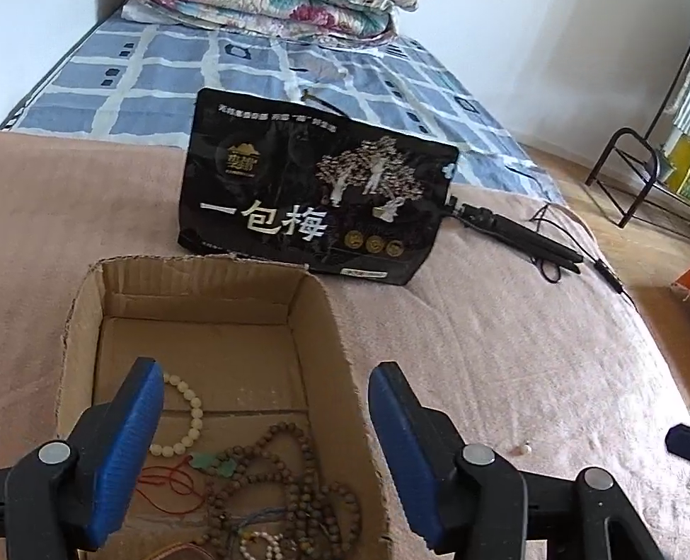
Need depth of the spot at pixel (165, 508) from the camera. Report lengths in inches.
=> 8.9 in
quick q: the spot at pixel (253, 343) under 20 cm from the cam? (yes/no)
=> no
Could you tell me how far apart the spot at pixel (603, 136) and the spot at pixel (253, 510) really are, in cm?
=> 248.1 cm
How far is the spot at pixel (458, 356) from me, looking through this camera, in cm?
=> 40.6 cm
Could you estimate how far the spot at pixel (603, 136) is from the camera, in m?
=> 2.002 m
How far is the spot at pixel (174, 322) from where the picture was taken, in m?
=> 0.319 m
